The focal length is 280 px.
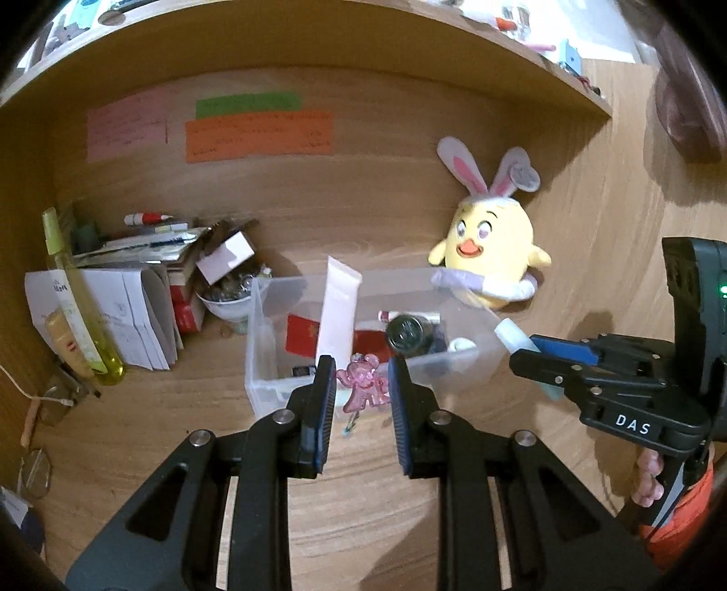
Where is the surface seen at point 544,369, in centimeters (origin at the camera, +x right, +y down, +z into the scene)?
(11.3, 4.7, 14.3)

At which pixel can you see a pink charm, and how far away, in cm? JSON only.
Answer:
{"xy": [364, 382], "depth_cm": 12.7}

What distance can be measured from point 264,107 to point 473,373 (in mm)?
417

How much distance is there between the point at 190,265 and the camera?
0.30 meters

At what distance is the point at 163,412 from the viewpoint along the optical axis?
22.3 cm

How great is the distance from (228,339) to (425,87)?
468 millimetres

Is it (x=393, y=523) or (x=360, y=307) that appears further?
(x=360, y=307)

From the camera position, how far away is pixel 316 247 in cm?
43.1

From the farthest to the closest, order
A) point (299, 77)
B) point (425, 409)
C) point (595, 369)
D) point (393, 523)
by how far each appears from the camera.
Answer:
point (299, 77)
point (393, 523)
point (595, 369)
point (425, 409)

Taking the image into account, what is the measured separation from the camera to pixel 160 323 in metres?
0.25

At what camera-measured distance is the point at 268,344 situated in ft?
1.03

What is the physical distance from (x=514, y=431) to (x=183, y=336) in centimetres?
42.5

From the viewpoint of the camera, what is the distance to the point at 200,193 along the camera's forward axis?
1.077 feet

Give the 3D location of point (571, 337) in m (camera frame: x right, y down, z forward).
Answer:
(0.329, 0.067, 0.347)

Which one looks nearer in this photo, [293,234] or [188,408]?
[188,408]

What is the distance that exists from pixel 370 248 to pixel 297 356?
8.89 inches

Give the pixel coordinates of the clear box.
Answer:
(261, 363)

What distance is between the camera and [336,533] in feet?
0.51

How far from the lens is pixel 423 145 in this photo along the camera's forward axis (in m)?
0.39
